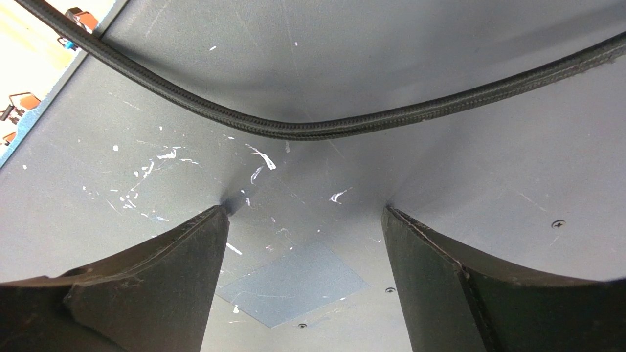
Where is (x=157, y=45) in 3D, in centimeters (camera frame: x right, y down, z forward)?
(-5.4, -4.6, 11.1)

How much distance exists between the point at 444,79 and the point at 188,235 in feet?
0.343

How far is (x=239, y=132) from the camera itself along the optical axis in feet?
0.427

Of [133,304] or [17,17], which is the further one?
[17,17]

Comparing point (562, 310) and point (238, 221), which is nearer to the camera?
point (562, 310)

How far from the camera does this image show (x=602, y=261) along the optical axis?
0.545 feet

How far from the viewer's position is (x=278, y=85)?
118 millimetres

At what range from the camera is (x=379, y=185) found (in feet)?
0.471

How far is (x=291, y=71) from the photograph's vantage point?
11.4 cm

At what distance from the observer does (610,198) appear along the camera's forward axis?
142 millimetres

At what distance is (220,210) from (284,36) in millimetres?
76

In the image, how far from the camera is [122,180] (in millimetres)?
147

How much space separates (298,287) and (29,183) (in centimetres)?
15.0

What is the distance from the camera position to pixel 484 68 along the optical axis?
111 millimetres

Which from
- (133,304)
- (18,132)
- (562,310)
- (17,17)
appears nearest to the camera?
(562,310)

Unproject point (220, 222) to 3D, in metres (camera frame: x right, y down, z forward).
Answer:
(-0.038, 0.021, 0.136)

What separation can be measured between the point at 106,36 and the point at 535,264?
0.226m
